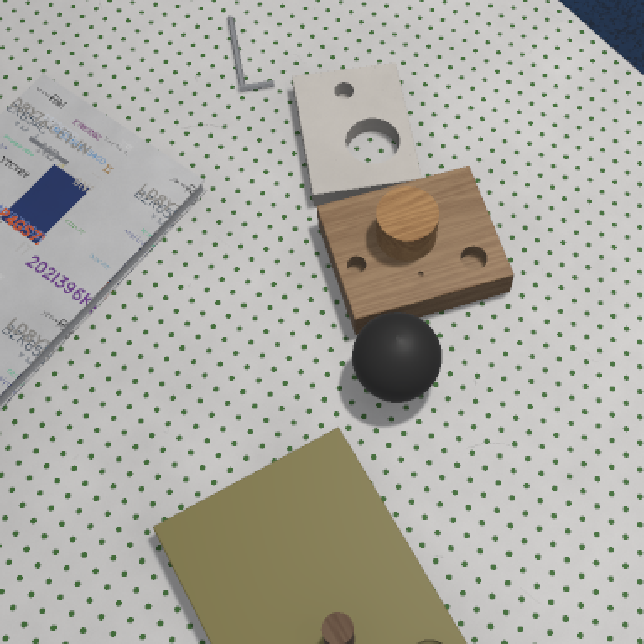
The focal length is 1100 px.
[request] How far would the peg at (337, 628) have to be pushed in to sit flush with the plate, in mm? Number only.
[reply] 37
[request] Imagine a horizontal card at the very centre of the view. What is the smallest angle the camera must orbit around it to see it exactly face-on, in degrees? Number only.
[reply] 25
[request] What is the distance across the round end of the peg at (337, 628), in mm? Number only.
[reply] 18
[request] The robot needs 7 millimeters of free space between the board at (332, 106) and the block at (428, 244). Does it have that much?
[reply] No
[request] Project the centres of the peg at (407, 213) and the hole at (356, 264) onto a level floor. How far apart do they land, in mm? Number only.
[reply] 40
